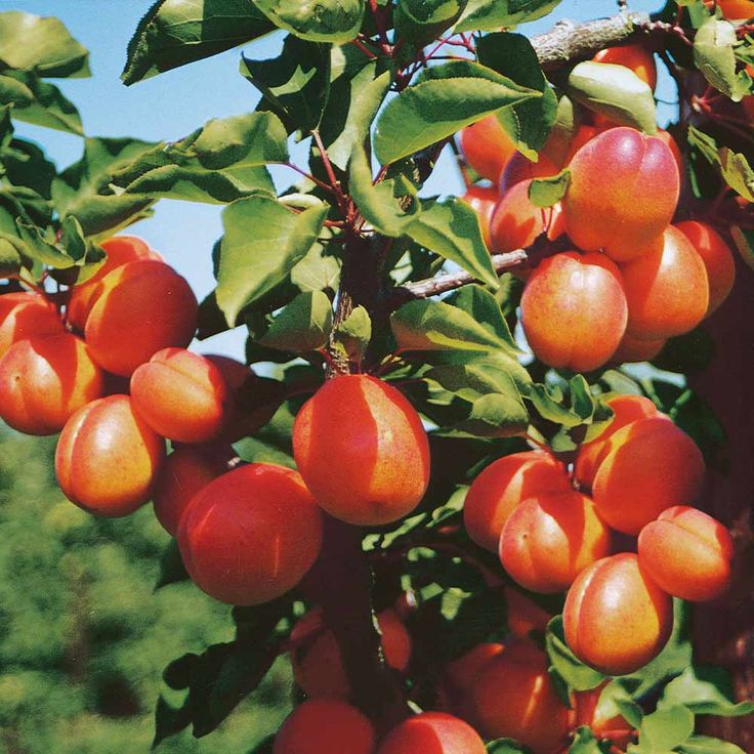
Question: What does the red blushed apricot seen at column 362, row 450 measure across in centimeters? Reply in plain English.
Answer: Measured across, the red blushed apricot seen at column 362, row 450 comes to 4.8 centimetres.

Question: In three-dimensional space, how far apart are the green leaf seen at column 442, row 108 and the red blushed apricot seen at column 362, row 450 in centimeters? Reply in plain English.
Answer: In the real scene, the green leaf seen at column 442, row 108 and the red blushed apricot seen at column 362, row 450 are separated by 12.5 centimetres, point to point.

Question: Please tell me the depth of the green leaf seen at column 442, row 108 as seen from the camera. Report lengths in centimeters. Reply in plain English.
Answer: The image puts the green leaf seen at column 442, row 108 at a depth of 45.4 centimetres.

Question: please estimate depth for the red blushed apricot seen at column 362, row 450
Report lengths in centimeters. Reply in plain English.
Answer: The distance from the camera to the red blushed apricot seen at column 362, row 450 is 47.8 centimetres.

